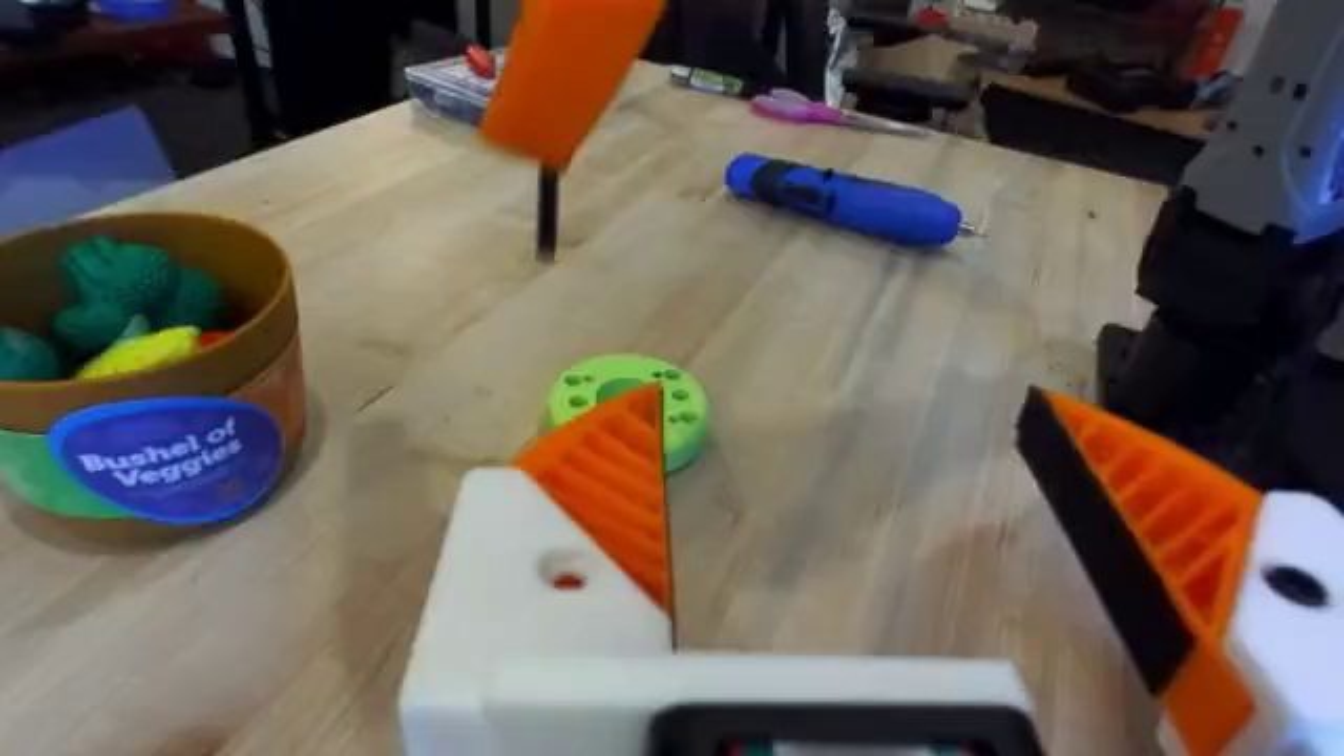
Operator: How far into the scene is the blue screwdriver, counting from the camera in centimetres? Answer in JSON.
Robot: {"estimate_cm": 63.1}
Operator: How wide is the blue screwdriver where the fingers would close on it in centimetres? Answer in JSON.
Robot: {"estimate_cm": 4.2}
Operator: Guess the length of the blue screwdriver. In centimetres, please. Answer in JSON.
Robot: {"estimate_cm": 23.4}
